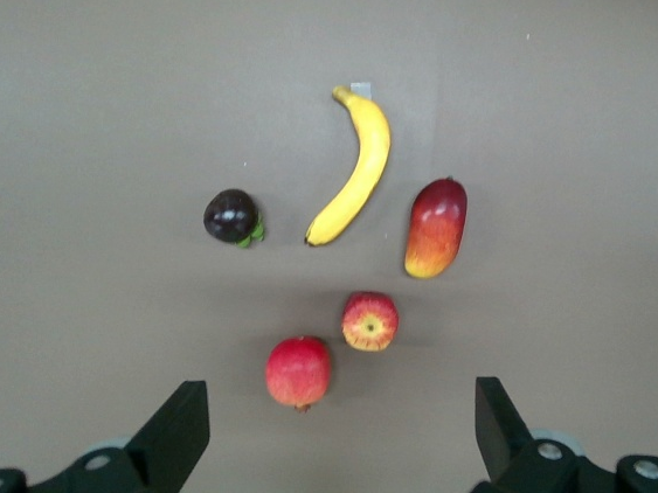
What distance is there between the fruit group at (297, 367) and the long yellow banana at (371, 124)?
A: 13 cm
B: 29 cm
C: 20 cm
B
Planning a pinch grasp: is the fruit group at (297, 367) narrower than the 9.9 cm finger gap?
A: No
B: Yes
B
What's the camera depth reading for the long yellow banana?
A: 52 cm
B: 88 cm
C: 31 cm
A
